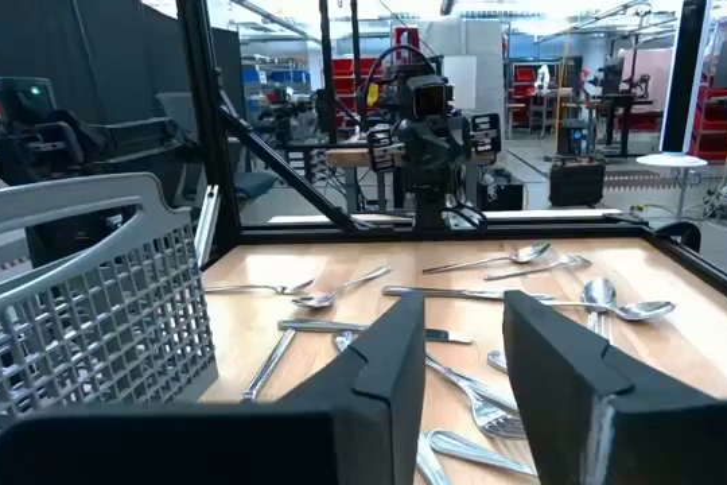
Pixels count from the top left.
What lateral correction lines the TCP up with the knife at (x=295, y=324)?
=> Should be 15.1cm left.
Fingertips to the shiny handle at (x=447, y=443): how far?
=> The shiny handle at (x=447, y=443) is 24.7cm away.
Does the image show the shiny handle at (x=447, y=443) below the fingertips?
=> Yes.
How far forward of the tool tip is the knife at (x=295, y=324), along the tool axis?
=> 32.9cm more.
